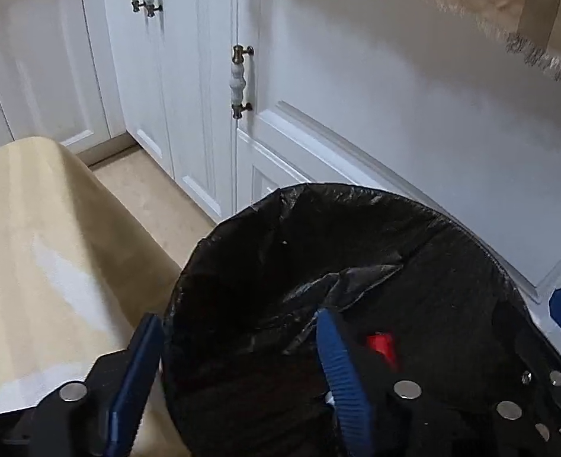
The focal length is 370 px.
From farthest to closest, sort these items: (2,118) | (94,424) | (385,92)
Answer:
(2,118), (385,92), (94,424)

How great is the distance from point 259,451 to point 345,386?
16.0 cm

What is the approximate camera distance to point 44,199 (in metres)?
0.17

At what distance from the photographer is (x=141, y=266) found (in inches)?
12.54

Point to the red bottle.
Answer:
[380,345]

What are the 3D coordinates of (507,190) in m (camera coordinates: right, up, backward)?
(0.213, 0.035, -0.290)

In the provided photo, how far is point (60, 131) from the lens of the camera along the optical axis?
91.2cm

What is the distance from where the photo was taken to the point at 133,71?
2.661ft

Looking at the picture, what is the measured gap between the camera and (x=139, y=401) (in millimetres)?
82

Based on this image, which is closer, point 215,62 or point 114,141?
point 215,62

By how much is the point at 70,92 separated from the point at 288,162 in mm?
745

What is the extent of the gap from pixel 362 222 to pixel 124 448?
0.27 metres

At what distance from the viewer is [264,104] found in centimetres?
50.5

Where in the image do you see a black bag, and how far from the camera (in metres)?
[294,241], 0.312 metres

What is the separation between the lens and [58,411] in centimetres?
6.3

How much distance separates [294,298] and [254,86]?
0.32 metres

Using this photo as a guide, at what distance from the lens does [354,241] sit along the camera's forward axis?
322mm

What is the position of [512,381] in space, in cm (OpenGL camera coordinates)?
(18.3, -11.5, -22.0)

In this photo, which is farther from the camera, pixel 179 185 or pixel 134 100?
pixel 179 185
